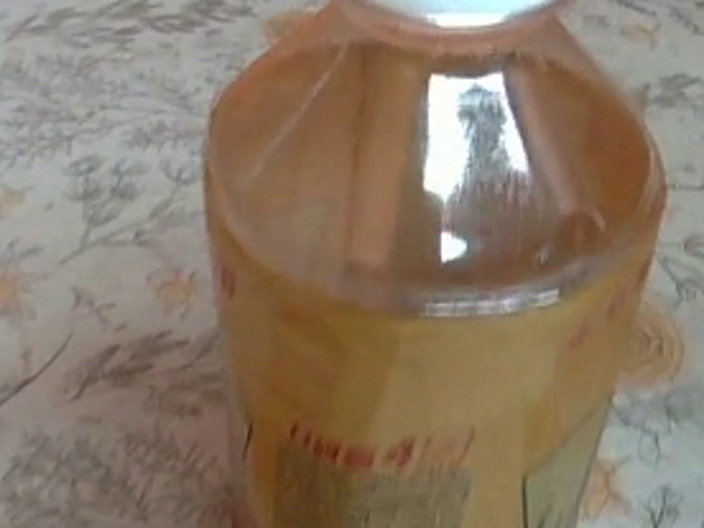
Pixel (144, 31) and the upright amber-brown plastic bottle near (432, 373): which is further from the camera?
The farther one is pixel (144, 31).
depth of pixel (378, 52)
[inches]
About 4.9 inches from the camera.
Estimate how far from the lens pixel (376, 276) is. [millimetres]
Roughly 126 millimetres from the viewpoint.
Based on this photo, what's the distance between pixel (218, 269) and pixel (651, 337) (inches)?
About 7.8 inches apart.
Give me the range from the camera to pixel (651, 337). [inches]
It's 12.2 inches away.
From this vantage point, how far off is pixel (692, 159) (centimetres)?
Roughly 37.6 centimetres.
